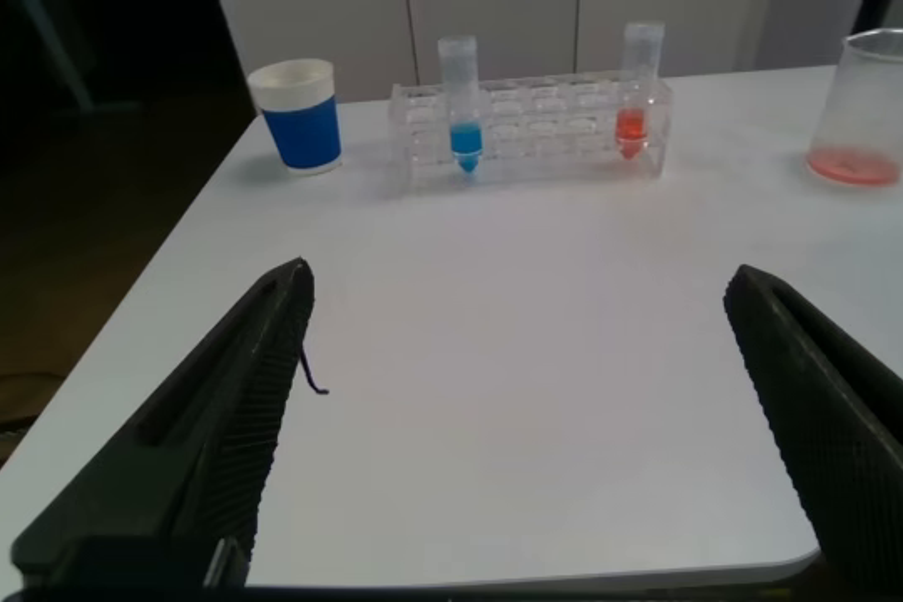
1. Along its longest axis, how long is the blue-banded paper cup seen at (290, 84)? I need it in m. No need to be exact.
approx. 0.11 m
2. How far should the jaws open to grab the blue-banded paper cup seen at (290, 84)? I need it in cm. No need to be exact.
approx. 6 cm
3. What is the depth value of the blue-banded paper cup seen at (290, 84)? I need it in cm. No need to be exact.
approx. 52 cm
